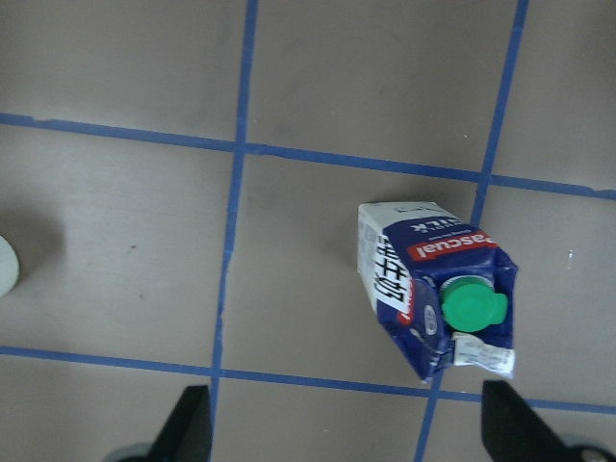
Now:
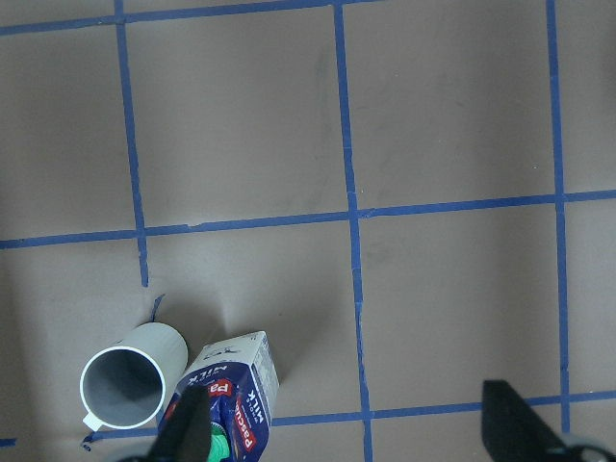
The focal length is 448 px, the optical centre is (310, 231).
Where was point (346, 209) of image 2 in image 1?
[233, 139]
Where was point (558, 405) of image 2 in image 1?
[425, 400]
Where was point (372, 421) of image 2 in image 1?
[222, 379]
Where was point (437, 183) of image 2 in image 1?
[347, 130]
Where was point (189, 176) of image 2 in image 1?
[39, 54]
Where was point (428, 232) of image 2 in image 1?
[324, 186]
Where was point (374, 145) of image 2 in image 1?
[280, 66]
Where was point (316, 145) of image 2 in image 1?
[207, 49]
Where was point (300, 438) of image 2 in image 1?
[140, 383]
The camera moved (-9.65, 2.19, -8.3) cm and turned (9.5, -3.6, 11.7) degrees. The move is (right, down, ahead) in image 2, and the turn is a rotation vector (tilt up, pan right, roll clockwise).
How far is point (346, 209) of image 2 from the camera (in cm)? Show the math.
Match in image 1: (233, 139)
Lens distortion: small
Without the rotation = (233, 139) rotated by (-9.5, 3.6, -11.7) degrees = (254, 229)
Parallax in x = 254 - 346 = -92 px
Pixels from centre = 254 - 310 = -56 px
Depth = (focal length × move right - pixels from centre × move ahead) / parallax = (448 × (-9.65) - (-56) × (-8.3)) / (-92) = (-4323.2 - 464.8) / (-92) = -4788 / (-92) = 52.0 cm
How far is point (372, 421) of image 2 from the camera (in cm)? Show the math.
Match in image 1: (222, 379)
Lens distortion: small
Without the rotation = (222, 379) rotated by (-9.5, 3.6, -11.7) degrees = (287, 478)
Parallax in x = 287 - 372 = -85 px
Pixels from centre = 287 - 310 = -23 px
Depth = (focal length × move right - pixels from centre × move ahead) / parallax = (448 × (-9.65) - (-23) × (-8.3)) / (-85) = (-4323.2 - 190.9) / (-85) = -4514.1 / (-85) = 53.1 cm
